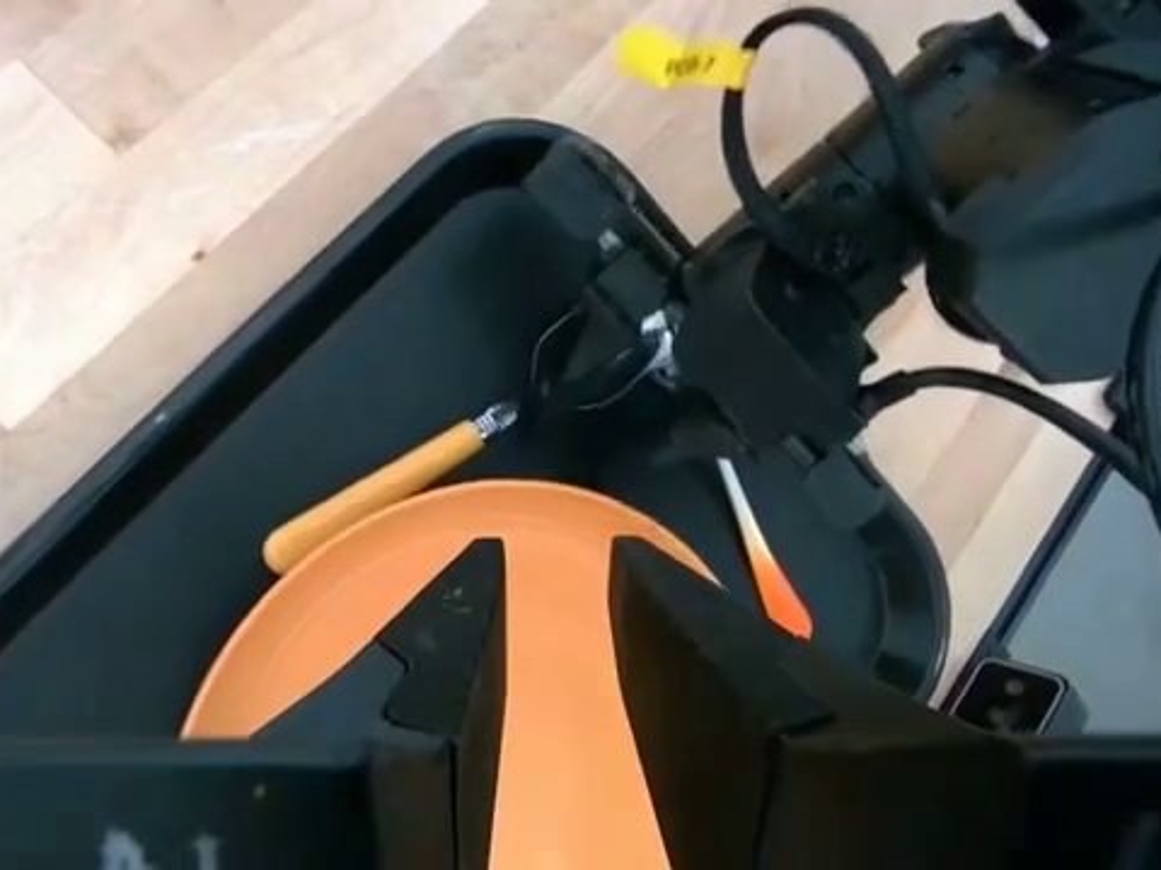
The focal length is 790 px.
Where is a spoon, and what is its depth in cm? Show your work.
Location: (373, 494)
Edge pixels: (264, 558), (516, 410)
Size in pixels = √((516 - 264)² + (558 - 410)²) = 292 px
Actual size ≈ 11.9 cm
Depth = focal length × actual size / size in pixels = 790 × 11.9 / 292 = 32.2 cm
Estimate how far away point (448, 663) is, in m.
0.069
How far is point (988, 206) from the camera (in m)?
0.187
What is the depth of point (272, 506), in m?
0.301
